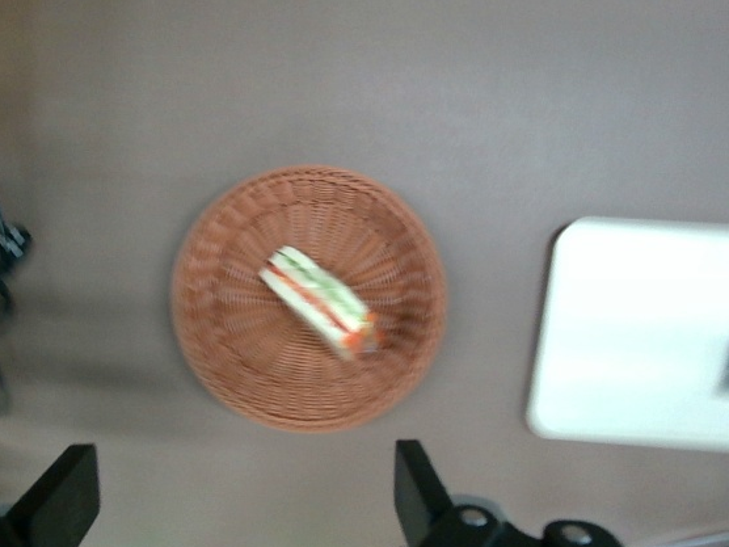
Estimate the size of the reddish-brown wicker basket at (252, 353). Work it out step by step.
True size ≈ 29.5 cm
Opposite edges: (172, 298), (446, 298)
Size in pixels = 446 - 172 = 274 px
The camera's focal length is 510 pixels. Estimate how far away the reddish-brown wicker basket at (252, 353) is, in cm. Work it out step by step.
Distance from the camera = focal length · true size / size in pixels = 510 · 29.5 / 274 = 54.9 cm
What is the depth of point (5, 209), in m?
0.584
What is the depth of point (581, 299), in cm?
60.3
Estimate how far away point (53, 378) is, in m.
0.616
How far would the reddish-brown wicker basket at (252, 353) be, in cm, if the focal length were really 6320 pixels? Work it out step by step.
Distance from the camera = focal length · true size / size in pixels = 6320 · 29.5 / 274 = 680.4 cm
